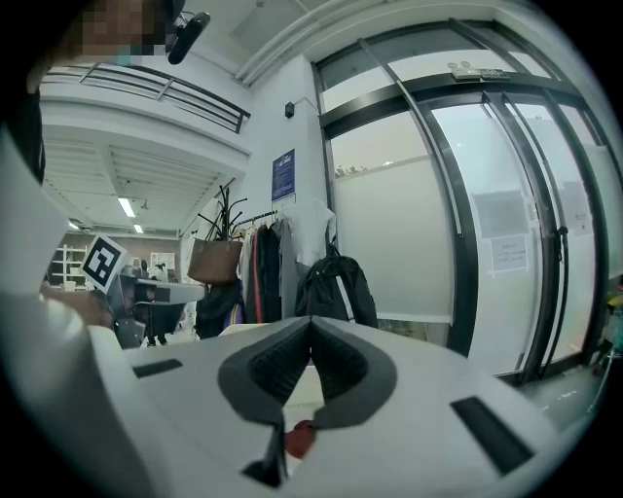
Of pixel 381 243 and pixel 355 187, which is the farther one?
pixel 355 187

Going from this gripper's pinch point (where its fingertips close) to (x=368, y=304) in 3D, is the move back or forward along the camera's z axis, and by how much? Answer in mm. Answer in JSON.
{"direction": "forward", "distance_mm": 520}

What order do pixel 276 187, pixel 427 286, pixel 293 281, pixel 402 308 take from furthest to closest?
pixel 276 187, pixel 402 308, pixel 427 286, pixel 293 281

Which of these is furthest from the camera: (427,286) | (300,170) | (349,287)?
(300,170)

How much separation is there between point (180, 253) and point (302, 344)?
6.509 m

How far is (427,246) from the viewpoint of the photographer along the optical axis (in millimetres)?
877

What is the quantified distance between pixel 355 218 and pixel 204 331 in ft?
4.672

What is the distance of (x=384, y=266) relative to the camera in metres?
1.063

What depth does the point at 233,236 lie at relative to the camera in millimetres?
1053

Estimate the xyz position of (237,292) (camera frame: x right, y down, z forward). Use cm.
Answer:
(-47.3, 28.9, 86.3)

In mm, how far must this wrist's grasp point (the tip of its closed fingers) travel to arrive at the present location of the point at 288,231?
737

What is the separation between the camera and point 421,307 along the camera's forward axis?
0.880 m

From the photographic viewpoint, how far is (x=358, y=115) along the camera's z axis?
1135 mm

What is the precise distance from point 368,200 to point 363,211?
3.92 inches

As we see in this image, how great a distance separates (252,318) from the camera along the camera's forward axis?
2.584 feet

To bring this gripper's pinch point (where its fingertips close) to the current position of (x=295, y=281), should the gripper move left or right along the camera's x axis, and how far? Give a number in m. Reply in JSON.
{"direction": "left", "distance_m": 0.076}

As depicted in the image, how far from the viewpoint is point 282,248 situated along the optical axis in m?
0.771

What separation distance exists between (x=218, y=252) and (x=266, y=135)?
1.542 m

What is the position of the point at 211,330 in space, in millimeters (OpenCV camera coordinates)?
(-657, 551, 789)

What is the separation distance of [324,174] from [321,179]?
0.095 m

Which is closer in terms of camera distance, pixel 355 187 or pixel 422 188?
pixel 422 188

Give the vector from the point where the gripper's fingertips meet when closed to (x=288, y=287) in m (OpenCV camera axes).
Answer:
(-0.109, 0.155, 0.633)

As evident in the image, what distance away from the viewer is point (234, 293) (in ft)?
2.790

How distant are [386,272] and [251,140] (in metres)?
2.326

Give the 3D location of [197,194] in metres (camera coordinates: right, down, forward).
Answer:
(-2.395, -1.122, 2.542)

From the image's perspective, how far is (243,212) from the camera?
1630mm

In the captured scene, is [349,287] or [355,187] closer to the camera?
[349,287]
